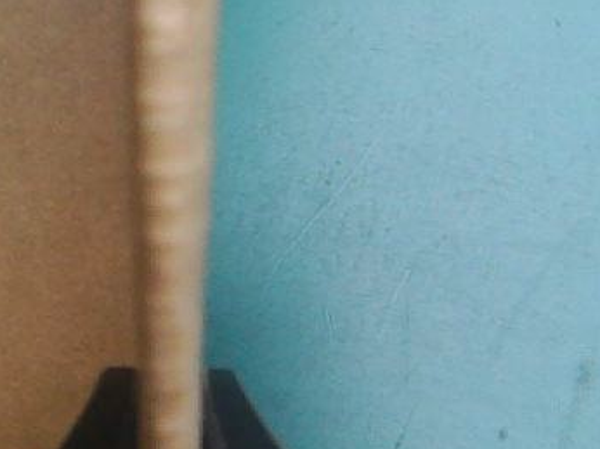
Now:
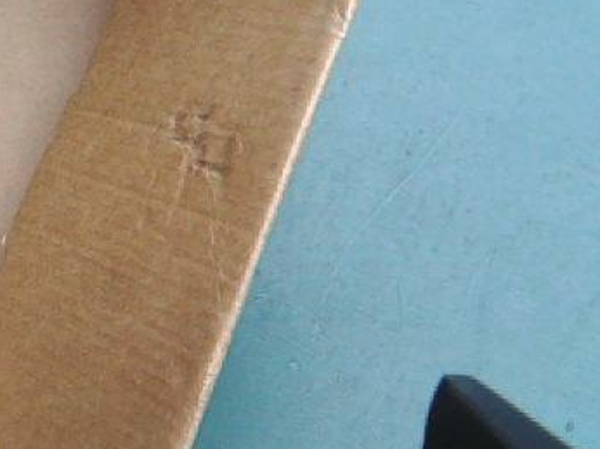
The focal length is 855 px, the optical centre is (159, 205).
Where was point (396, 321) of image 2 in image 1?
[322, 336]
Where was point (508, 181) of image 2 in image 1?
[424, 201]
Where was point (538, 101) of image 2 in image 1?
[447, 128]
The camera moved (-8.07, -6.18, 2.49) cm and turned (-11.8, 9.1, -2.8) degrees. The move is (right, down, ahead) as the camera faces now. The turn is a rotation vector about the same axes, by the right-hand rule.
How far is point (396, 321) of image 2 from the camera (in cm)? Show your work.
Same point in image 1: (322, 336)
Lens distortion: small
With the camera's turn undone = (322, 336) rotated by (11.8, -9.1, 2.8) degrees = (181, 162)
Shift in x = 181 - 396 = -215 px
Pixels from centre = 181 - 159 = 22 px
Depth = (focal length * move right - pixels from centre * move ahead) / shift = (855 * (-8.07) - 22 * 2.49) / (-215) = (-6899.85 - 54.78) / (-215) = -6954.63 / (-215) = 32.3 cm
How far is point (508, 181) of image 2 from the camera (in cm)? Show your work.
Same point in image 1: (424, 201)
Lens distortion: small
With the camera's turn undone = (424, 201) rotated by (11.8, -9.1, 2.8) degrees = (289, 35)
Shift in x = 289 - 508 = -219 px
Pixels from centre = 289 - 159 = 130 px
Depth = (focal length * move right - pixels from centre * move ahead) / shift = (855 * (-8.07) - 130 * 2.49) / (-219) = (-6899.85 - 323.7) / (-219) = -7223.55 / (-219) = 33.0 cm
